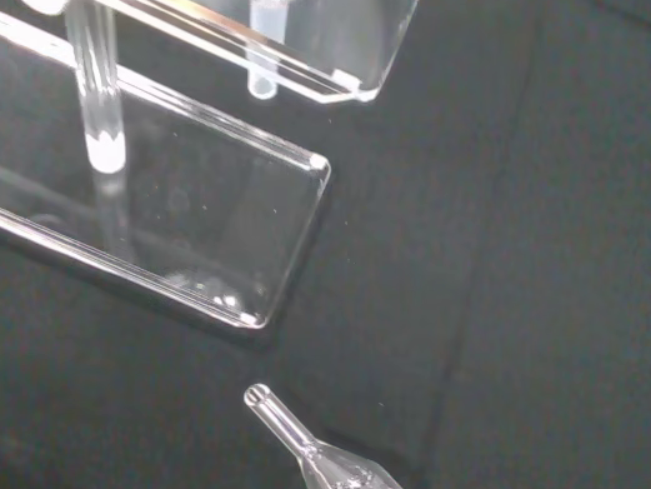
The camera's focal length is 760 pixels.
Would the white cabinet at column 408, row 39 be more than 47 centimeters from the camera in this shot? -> I can't find the white cabinet in this picture.
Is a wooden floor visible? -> No
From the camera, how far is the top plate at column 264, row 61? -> 18.9 centimeters
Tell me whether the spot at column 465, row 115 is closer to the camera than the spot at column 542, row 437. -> No
